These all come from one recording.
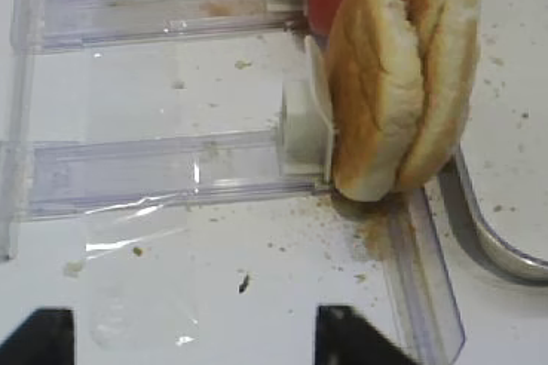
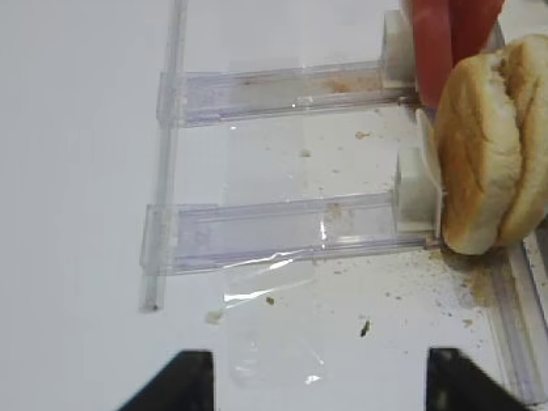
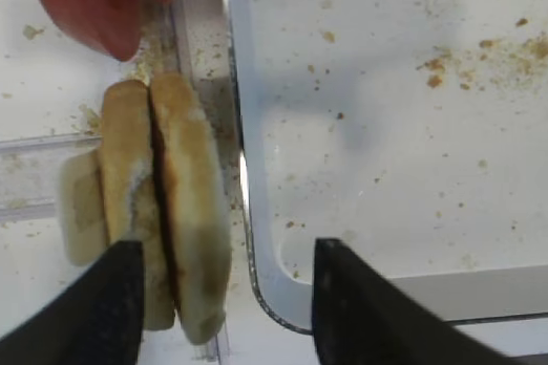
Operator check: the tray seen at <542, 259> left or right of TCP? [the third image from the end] right
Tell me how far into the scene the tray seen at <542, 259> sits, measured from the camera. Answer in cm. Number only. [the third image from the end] 29.4
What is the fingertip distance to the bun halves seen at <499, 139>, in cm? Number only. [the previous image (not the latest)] 16.2
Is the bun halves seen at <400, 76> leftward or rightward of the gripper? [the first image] right
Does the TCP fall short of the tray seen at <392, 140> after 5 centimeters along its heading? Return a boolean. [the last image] true
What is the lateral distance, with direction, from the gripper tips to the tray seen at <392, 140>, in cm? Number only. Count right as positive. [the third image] 7.2
